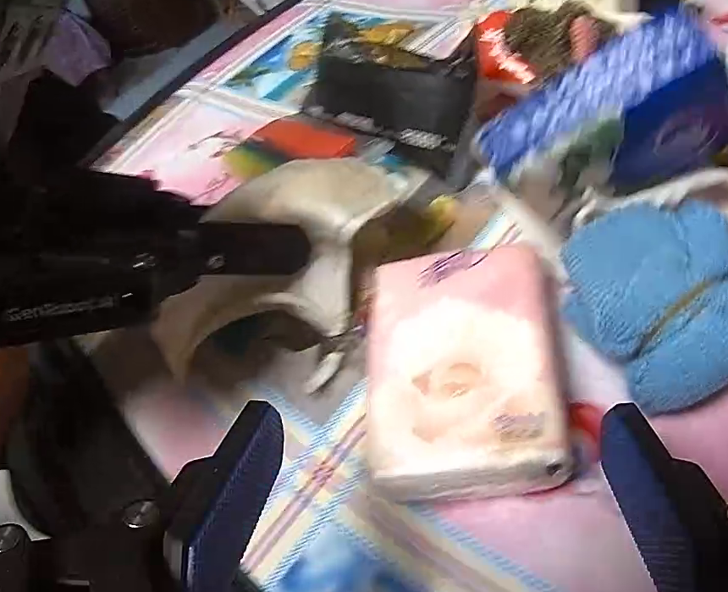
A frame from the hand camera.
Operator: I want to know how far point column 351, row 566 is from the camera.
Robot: 14.3 cm
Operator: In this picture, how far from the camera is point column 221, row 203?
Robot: 19.5 cm
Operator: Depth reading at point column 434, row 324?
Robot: 15.3 cm
